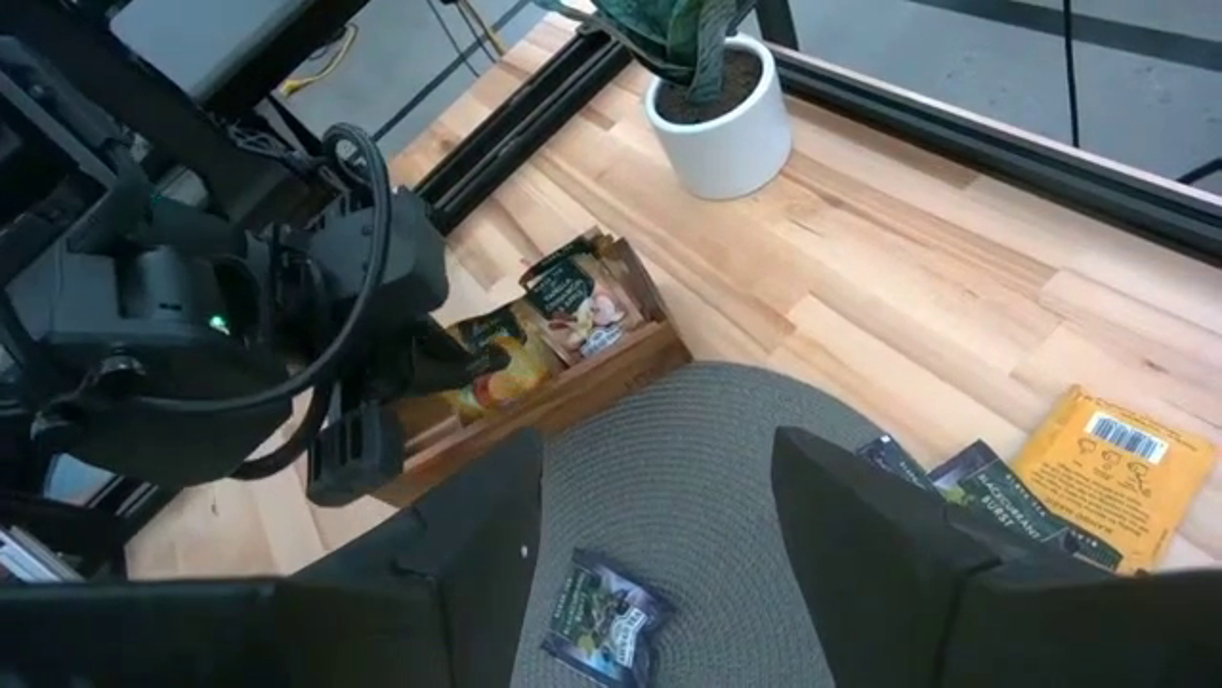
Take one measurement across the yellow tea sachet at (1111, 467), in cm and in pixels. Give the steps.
True span ≈ 6.3 cm
Opposite edges: (1079, 525), (1141, 415)
Span in pixels = √((1141 - 1079)² + (525 - 415)²) = 126 px
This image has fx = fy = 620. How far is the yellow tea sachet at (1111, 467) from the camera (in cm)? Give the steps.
Depth = focal length · true span / span in pixels = 620 · 6.3 / 126 = 31.0 cm
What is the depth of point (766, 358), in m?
0.407
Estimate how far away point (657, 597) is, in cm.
35.4
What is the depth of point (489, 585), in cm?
7.0
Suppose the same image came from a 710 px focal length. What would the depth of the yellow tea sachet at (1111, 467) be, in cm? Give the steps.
Depth = focal length · true span / span in pixels = 710 · 6.3 / 126 = 35.5 cm
